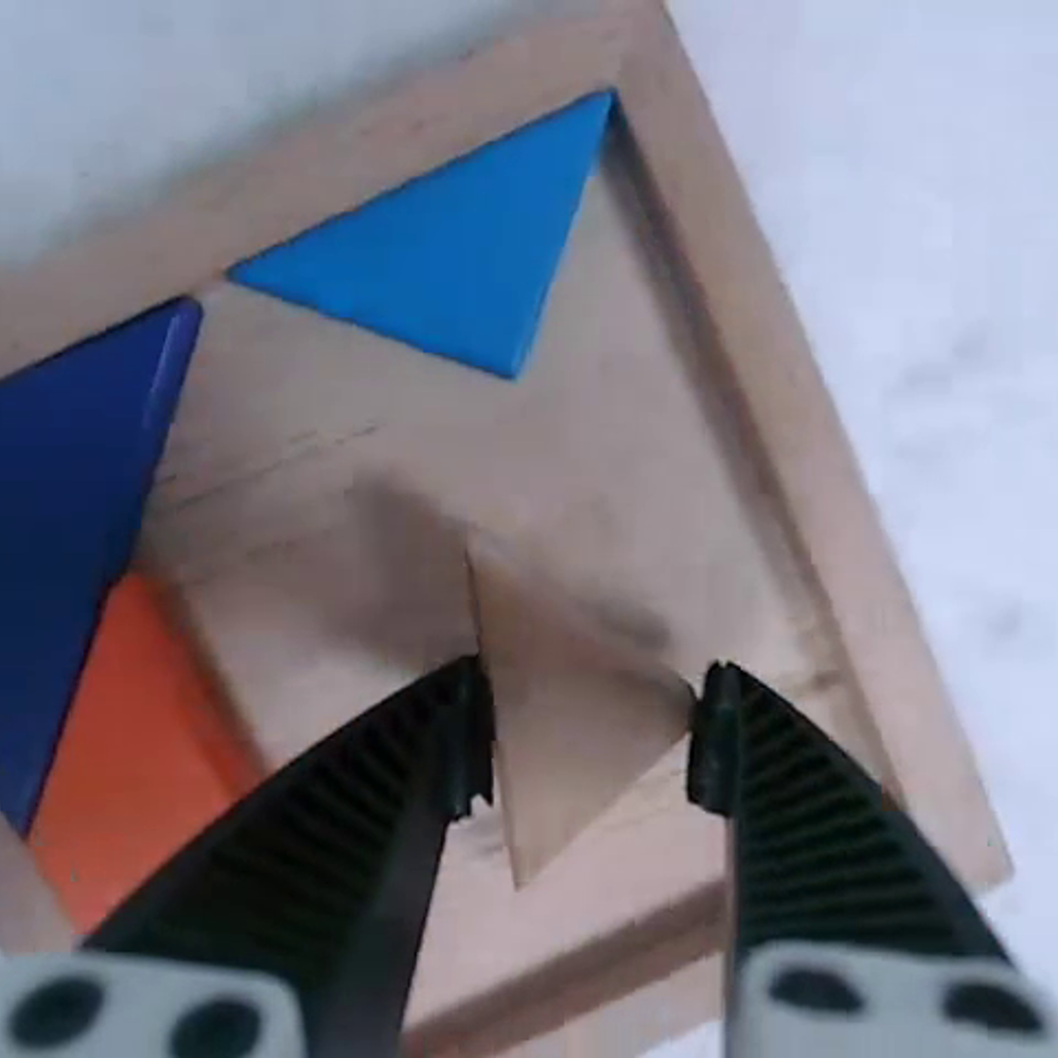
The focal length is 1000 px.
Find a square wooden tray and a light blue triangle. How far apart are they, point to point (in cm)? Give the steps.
Square wooden tray: pixel (816, 486), depth ≈ 14.3 cm
Light blue triangle: pixel (452, 243), depth ≈ 12.8 cm
Offset across the image ≈ 5.9 cm
Depth offset = 14.3 − 12.8 = 1.5 cm
Distance = √(offset across the image² + depth offset²) = √(5.9² + 1.5²) = 6.1 cm
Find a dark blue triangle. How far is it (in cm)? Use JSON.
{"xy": [1, 532], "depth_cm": 12.4}
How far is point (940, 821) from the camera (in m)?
0.156
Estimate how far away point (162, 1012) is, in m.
0.070
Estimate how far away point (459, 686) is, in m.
0.117
